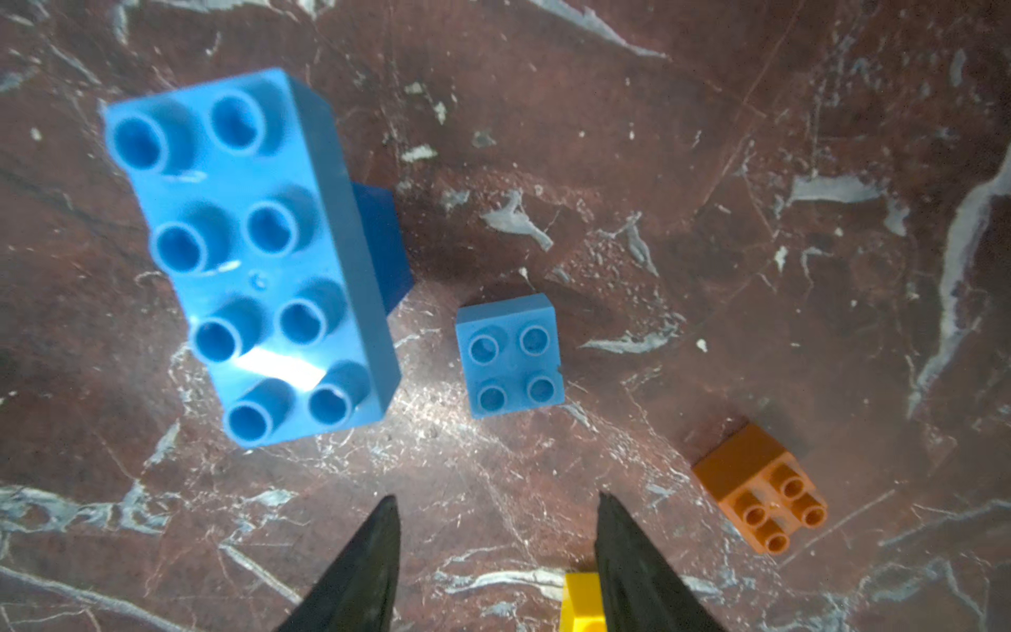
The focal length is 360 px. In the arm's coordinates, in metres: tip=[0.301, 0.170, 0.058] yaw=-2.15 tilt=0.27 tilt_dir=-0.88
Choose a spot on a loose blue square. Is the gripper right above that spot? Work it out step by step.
Loose blue square: pixel (512, 355)
Spot straight below the gripper: (489, 420)
Error right in the picture ≈ 0.007 m
Error up in the picture ≈ 0.032 m
Picture right, in the arm's axes = (cos(yaw), sin(yaw)) = (cos(-2.15), sin(-2.15)) = (-0.547, -0.837)
Picture up, in the arm's axes = (-sin(yaw), cos(yaw)) = (0.837, -0.547)
Move = error right * picture right + error up * picture up = 0.007 * (-0.547, -0.837) + 0.032 * (0.837, -0.547) = (0.023, -0.023) m
New position = tip + move = (0.301, 0.170) + (0.023, -0.023) = (0.324, 0.147) m
Length of the move = sqrt(0.023^2 + (-0.023)^2) = 0.033 m
Lined up (within 0.02 m)? 0.033 >= 0.02, so no
